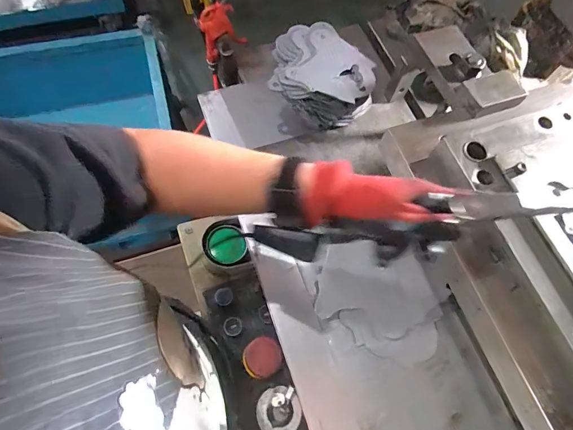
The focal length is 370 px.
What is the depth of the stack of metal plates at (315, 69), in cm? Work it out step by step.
Opposite edges: (277, 37), (363, 113)
Actual span ≈ 20.5 cm
Span in pixels = √((363 - 277)² + (113 - 37)²) = 115 px
Depth = focal length · actual span / span in pixels = 370 · 20.5 / 115 = 66.0 cm
